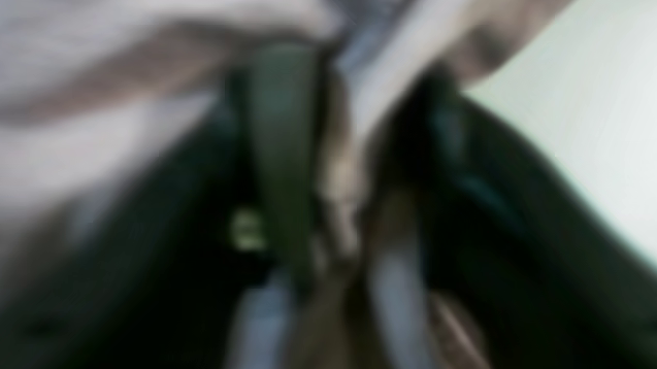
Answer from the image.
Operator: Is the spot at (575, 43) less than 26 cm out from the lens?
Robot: Yes
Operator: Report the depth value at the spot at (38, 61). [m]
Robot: The depth is 0.113 m.
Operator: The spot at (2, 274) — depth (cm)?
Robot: That's 11.4 cm.
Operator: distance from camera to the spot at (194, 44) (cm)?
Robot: It's roughly 11.2 cm from the lens.
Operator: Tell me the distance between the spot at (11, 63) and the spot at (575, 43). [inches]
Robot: They're about 4.4 in apart.
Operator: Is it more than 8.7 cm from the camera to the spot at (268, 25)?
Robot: Yes
